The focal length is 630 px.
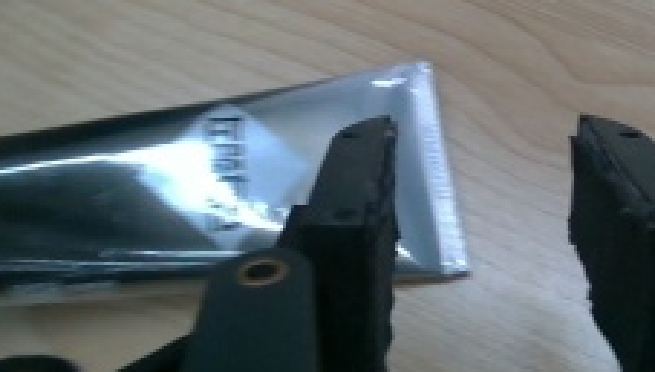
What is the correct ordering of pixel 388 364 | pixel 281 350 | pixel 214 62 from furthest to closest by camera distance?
1. pixel 214 62
2. pixel 388 364
3. pixel 281 350

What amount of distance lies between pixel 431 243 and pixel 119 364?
3.26 inches

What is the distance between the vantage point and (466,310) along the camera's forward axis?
0.501ft

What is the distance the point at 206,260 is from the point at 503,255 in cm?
7.2

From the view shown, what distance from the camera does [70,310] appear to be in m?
0.18

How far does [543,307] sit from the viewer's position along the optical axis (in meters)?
0.15

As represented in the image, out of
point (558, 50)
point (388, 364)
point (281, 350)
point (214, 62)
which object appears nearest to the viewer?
point (281, 350)

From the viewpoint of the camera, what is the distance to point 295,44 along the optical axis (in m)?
0.20

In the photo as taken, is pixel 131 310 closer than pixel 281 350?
No

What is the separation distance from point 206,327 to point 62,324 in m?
0.13

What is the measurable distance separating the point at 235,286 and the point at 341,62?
12.9 centimetres

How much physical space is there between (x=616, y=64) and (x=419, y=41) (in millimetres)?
58

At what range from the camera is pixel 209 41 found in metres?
0.20

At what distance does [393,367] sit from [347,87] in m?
0.07

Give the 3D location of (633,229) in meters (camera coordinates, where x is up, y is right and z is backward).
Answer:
(-0.006, 0.038, -0.074)

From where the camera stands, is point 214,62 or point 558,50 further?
point 214,62

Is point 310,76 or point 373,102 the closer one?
point 373,102

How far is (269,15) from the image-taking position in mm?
203

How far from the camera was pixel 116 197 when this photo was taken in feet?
0.52

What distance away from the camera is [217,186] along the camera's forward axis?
0.513 ft

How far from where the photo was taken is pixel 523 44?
0.18 meters

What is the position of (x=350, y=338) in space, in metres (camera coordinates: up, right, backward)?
(-0.019, 0.003, -0.079)

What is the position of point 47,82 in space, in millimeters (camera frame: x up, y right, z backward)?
(34, -87, -213)
